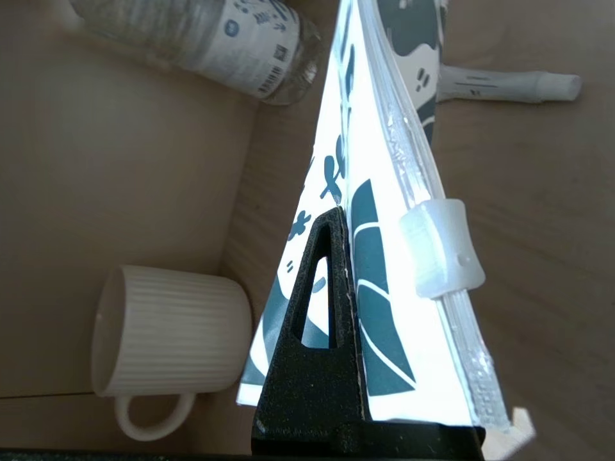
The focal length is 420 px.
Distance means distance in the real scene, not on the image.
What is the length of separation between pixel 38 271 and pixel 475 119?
0.315 meters

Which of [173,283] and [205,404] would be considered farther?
[205,404]

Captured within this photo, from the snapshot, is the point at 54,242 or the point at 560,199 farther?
the point at 54,242

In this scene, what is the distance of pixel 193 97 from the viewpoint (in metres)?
0.348

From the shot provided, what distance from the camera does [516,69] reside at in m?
0.179

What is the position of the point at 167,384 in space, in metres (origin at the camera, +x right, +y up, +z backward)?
(-0.095, -0.106, -0.284)

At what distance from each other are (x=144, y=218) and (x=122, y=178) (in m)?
0.036

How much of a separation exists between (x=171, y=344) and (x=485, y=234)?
8.15 inches

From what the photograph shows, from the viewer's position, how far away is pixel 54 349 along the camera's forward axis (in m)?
0.327

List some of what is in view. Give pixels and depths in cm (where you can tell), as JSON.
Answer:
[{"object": "mug", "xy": [168, 340], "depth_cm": 27.5}, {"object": "printed bag", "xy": [378, 255]}]

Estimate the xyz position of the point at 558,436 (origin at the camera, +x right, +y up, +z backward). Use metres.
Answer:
(0.088, -0.072, -0.142)

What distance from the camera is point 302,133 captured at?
0.307m

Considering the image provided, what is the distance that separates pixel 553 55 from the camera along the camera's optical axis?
0.167m

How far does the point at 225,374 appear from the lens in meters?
0.304

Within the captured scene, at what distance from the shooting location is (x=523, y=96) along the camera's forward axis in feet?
0.552

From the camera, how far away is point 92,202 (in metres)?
0.324

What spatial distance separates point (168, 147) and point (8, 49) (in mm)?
120

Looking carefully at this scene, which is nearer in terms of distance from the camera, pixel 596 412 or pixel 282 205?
pixel 596 412
